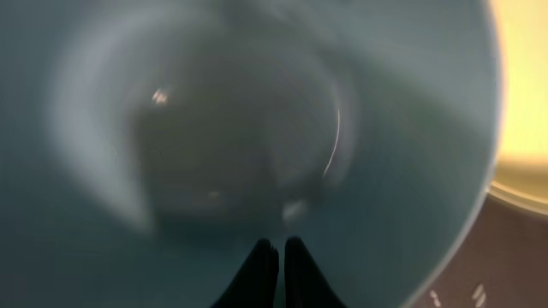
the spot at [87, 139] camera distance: 11.7cm
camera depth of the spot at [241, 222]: 11.7cm
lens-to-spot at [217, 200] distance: 11.7cm
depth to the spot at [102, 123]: 11.9cm
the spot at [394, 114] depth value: 11.5cm
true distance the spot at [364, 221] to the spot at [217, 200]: 6.3cm
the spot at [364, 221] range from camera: 11.9cm
